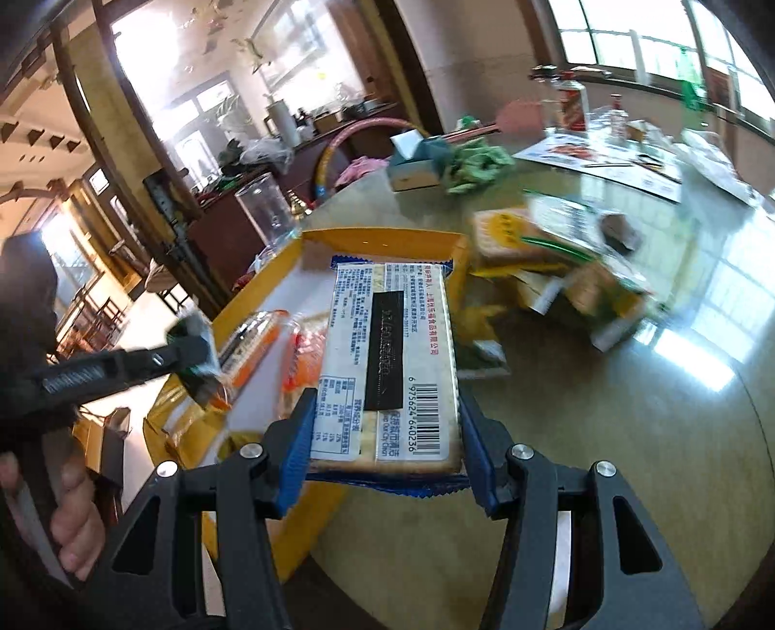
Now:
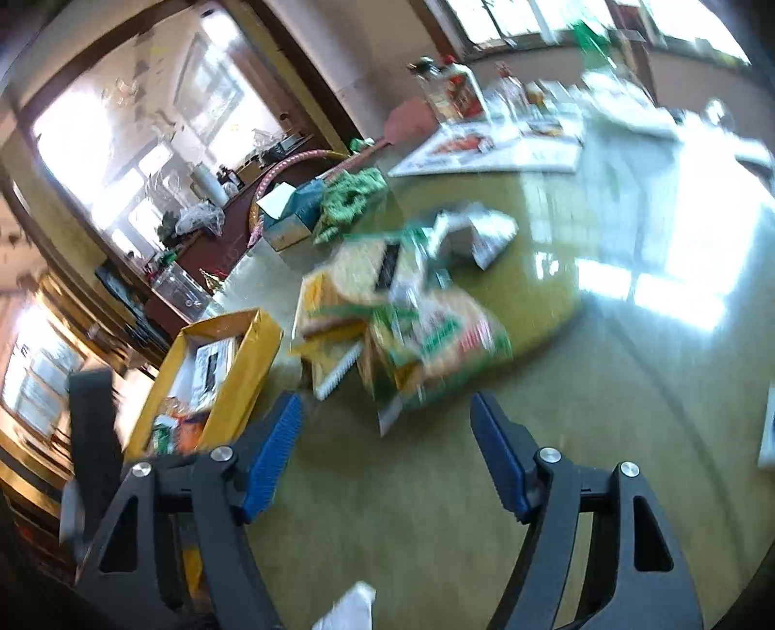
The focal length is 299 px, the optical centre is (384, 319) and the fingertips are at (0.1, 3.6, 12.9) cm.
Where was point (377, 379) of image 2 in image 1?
[600, 304]
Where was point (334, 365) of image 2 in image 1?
[542, 288]
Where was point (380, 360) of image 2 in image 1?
[605, 288]
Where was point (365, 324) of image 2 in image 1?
[581, 259]
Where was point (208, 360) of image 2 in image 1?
[359, 271]
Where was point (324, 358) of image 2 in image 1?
[532, 281]
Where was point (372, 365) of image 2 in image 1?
[598, 291]
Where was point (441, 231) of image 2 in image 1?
[600, 213]
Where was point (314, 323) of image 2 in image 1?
[511, 251]
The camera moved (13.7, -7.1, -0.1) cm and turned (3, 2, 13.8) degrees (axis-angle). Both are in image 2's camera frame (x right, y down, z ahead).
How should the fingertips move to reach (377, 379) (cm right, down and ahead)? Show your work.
In image 1: (600, 304)
Lens distortion: too large to triangulate
Depth by eye ≈ 17.0 cm
Right of the camera = (x − centre x) × depth ÷ focal length = (377 − 384) × 17.0 ÷ 299 = -0.4 cm
Down from the camera = (y − centre y) × depth ÷ focal length = (379 − 319) × 17.0 ÷ 299 = 3.4 cm
Offset = (right, down, depth) − fingertips = (-0.4, 3.4, 17.0) − (0.1, 3.6, 12.9) = (-0.5, -0.2, 4.1) cm
Would the fingertips close on that exact spot? no
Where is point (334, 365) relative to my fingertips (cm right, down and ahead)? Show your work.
In image 1: (542, 288)
Lens distortion: too large to triangulate
Depth by eye ≈ 20.6 cm
Right of the camera = (x − centre x) × depth ÷ focal length = (334 − 384) × 20.6 ÷ 299 = -3.4 cm
Down from the camera = (y − centre y) × depth ÷ focal length = (365 − 319) × 20.6 ÷ 299 = 3.2 cm
Offset = (right, down, depth) − fingertips = (-3.4, 3.2, 20.6) − (0.1, 3.6, 12.9) = (-3.5, -0.4, 7.7) cm
Would the fingertips close on that exact spot? no
